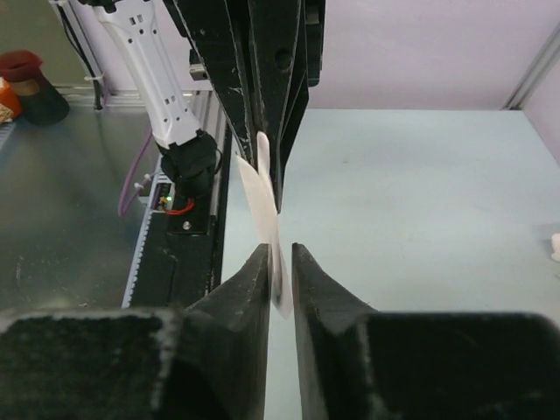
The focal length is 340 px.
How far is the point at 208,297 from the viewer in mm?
89

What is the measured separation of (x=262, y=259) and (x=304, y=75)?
11.2cm

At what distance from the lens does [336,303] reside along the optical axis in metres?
0.083

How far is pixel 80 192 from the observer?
65.3cm

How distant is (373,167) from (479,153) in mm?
249

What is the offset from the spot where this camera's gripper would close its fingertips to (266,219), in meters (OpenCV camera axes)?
(-0.007, -0.013, 0.019)

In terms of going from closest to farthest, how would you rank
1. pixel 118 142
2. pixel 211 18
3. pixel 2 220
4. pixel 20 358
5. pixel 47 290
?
pixel 20 358 < pixel 211 18 < pixel 47 290 < pixel 2 220 < pixel 118 142

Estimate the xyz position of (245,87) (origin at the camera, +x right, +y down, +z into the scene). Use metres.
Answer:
(-0.018, -0.057, 0.156)

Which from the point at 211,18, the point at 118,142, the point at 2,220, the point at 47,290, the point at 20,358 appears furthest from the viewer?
the point at 118,142

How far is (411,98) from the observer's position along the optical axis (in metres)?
0.871

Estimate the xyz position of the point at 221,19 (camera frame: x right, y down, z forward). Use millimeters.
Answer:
(-25, -78, 137)

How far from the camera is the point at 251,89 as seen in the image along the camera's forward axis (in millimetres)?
158

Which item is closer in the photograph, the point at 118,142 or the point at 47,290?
the point at 47,290

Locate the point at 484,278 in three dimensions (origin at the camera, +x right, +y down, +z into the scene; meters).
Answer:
(0.339, 0.113, 0.573)

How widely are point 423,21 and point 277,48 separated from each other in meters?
0.722

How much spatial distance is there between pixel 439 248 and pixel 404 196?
0.122 meters

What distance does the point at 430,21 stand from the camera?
0.713 metres

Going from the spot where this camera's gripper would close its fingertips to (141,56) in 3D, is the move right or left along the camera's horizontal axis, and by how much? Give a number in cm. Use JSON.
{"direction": "left", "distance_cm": 18.3}

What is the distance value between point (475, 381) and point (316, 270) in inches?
3.10

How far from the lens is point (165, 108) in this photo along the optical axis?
48.8cm

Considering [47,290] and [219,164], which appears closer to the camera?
[47,290]

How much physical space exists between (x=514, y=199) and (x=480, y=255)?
16.8 cm

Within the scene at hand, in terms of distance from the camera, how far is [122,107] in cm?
80.0

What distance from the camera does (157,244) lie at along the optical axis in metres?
0.588

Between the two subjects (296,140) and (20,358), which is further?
(296,140)

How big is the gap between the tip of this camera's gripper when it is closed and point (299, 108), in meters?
0.088

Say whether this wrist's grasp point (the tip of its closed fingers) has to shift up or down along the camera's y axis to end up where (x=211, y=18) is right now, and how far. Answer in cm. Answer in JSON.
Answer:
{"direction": "up", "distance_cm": 9.5}
